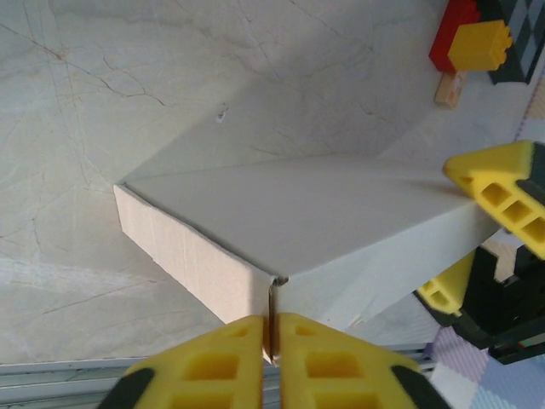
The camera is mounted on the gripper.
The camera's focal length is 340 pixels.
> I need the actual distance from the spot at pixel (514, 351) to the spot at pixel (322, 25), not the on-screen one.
0.243 m
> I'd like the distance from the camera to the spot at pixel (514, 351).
0.190 m
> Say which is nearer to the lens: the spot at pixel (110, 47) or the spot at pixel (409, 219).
the spot at pixel (409, 219)
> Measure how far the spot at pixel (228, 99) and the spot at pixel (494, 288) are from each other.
0.206 m
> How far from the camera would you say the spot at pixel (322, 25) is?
0.242 m
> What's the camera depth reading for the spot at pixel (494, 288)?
0.210 m
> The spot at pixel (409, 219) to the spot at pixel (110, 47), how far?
0.158 m
